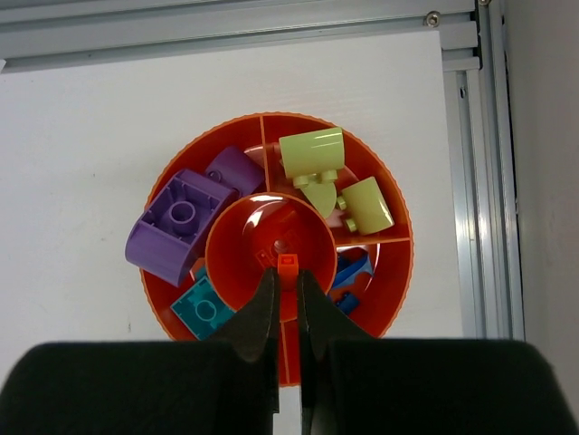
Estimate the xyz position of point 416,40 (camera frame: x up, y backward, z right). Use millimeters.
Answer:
(143, -277, 95)

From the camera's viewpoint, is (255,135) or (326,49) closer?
(255,135)

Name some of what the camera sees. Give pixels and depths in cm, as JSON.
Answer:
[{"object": "central cup", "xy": [261, 227], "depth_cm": 22.4}, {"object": "teal brick", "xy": [204, 308], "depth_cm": 20.7}, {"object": "metal rail", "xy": [488, 181], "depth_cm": 30.0}, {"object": "blue brick", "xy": [355, 270], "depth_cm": 22.4}]

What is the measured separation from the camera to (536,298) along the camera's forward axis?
295mm

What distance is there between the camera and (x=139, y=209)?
285 mm

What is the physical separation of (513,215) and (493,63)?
0.425 ft

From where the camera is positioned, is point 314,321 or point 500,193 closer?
point 314,321

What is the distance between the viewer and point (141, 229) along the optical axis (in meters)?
0.176

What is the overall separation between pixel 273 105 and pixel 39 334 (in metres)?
0.268

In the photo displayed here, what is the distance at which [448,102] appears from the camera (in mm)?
296

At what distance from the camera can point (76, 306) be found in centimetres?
28.9

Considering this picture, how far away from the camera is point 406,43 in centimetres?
27.8

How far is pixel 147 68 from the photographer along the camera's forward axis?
281 mm

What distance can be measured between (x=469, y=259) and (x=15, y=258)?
378 mm

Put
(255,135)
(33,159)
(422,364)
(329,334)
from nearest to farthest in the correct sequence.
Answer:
(422,364), (329,334), (255,135), (33,159)

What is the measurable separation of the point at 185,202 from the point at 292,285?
0.277 feet

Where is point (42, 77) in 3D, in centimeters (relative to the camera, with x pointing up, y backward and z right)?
(11.6, -28.3, -20.4)

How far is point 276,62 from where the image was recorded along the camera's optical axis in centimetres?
28.0
